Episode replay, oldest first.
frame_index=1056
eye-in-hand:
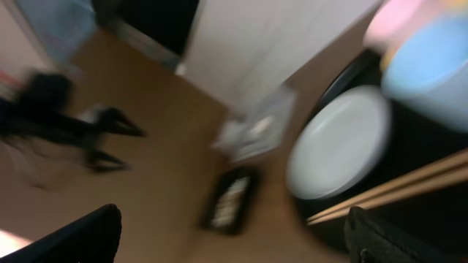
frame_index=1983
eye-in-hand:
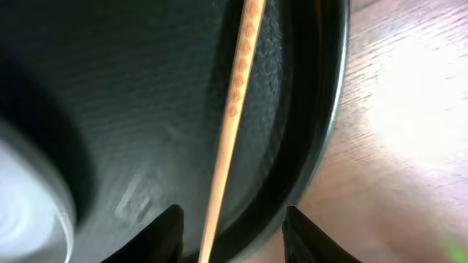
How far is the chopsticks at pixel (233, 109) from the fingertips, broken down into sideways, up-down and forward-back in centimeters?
right by 0.1 centimetres, up by 2.9 centimetres and forward by 4.7 centimetres
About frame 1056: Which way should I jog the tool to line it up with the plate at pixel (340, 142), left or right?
right
